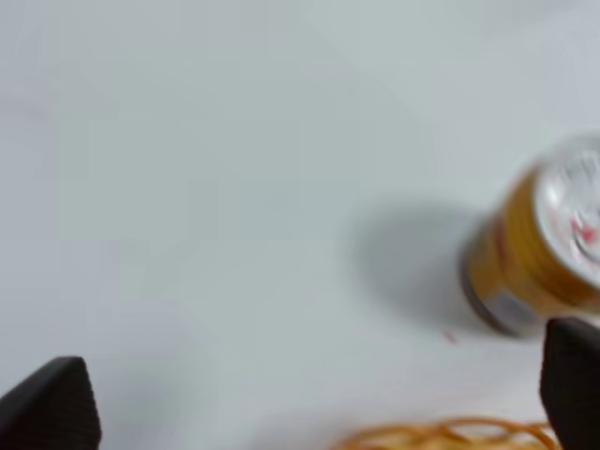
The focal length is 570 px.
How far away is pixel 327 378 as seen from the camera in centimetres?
25.4

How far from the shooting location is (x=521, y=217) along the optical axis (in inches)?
8.29

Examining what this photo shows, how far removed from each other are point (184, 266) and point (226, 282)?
22mm

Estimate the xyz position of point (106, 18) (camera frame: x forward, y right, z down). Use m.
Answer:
(0.320, -0.107, -0.113)

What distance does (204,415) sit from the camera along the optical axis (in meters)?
0.245

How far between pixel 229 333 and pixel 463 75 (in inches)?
7.43

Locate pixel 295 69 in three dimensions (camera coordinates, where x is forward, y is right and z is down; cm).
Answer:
(31.2, -0.2, -8.3)

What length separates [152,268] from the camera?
0.880 feet

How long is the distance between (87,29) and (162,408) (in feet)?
0.679

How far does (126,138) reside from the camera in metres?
0.293

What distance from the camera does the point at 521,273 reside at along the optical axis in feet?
0.715

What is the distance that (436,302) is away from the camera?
266 millimetres

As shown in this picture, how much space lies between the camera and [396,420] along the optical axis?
246 millimetres

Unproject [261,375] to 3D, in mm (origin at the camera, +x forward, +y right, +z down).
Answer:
(252, -17, 68)

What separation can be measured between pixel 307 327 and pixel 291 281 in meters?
0.023

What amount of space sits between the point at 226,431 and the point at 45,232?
127mm

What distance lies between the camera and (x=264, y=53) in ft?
1.034

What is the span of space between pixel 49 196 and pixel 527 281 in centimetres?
22.0
